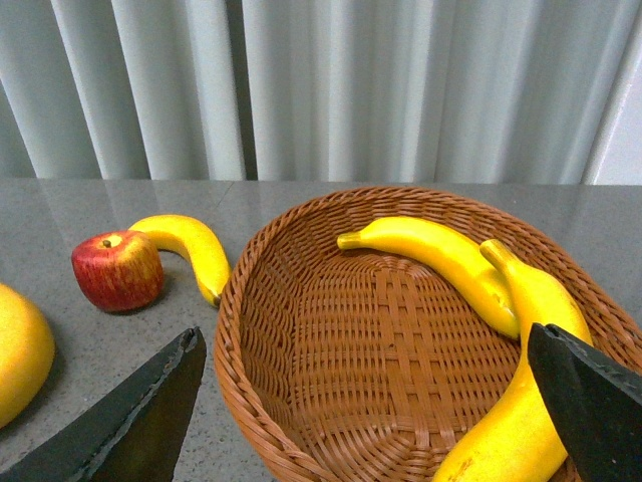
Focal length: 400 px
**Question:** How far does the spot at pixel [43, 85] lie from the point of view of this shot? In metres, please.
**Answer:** 0.583 m

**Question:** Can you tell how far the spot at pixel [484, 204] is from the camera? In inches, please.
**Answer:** 15.1 in

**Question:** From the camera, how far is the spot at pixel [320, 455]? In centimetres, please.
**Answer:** 22.2 cm

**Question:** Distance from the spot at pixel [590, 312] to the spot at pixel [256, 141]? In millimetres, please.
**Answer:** 497 mm

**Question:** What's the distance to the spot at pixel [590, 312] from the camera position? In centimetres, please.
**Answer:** 25.8 cm

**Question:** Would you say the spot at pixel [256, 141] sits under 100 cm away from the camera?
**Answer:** Yes

